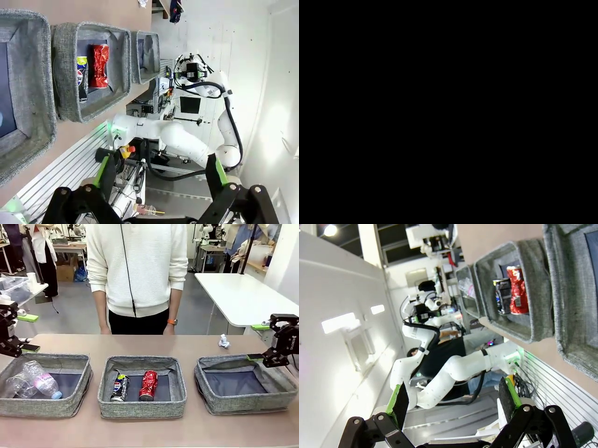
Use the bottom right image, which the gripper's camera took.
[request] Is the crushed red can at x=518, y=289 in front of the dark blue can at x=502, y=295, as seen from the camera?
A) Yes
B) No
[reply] A)
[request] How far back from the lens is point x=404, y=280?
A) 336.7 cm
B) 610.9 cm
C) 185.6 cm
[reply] B)
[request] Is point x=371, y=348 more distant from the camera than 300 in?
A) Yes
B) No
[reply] B)
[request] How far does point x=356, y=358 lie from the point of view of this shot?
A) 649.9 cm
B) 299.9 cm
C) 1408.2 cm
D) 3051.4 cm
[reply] B)
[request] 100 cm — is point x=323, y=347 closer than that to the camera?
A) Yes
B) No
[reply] B)
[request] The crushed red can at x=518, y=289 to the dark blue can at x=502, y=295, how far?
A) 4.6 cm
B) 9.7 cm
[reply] B)
